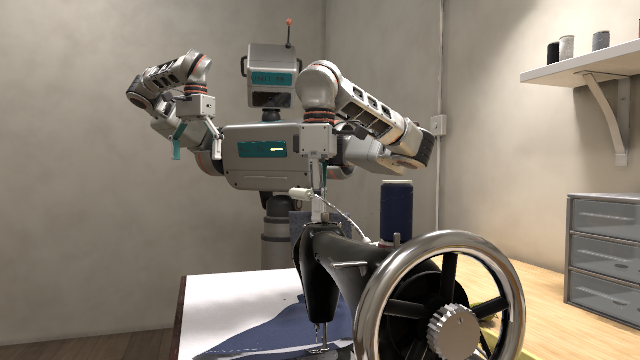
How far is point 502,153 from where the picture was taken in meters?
1.125

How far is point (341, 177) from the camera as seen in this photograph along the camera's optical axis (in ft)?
4.190

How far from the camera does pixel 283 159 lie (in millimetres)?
1341

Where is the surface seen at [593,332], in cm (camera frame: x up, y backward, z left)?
(-23.9, -59.6, -42.8)

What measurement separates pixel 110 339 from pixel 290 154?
5.964 feet

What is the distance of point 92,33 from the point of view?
2.264m

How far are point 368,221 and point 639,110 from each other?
4.409 feet

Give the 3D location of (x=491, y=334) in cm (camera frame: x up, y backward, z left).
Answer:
(-23.7, -58.5, -26.3)

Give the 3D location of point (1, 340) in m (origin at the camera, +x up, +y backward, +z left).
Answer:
(-0.917, -2.176, 1.820)

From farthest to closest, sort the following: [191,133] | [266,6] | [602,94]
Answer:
1. [266,6]
2. [191,133]
3. [602,94]

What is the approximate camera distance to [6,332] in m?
2.182

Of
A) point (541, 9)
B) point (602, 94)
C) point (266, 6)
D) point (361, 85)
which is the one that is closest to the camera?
point (602, 94)

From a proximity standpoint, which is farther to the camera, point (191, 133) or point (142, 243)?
point (142, 243)

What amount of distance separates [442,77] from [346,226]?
0.891 m

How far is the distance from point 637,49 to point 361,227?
156.6 cm

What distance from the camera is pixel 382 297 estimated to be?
24.0 cm

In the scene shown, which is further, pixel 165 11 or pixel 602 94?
pixel 165 11

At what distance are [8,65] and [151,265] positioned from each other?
139.5 cm

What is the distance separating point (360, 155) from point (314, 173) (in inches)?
15.28

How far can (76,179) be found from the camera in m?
2.263

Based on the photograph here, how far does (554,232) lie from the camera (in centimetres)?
95.9

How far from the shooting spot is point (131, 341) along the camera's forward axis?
225.1cm

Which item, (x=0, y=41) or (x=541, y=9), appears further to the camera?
(x=0, y=41)
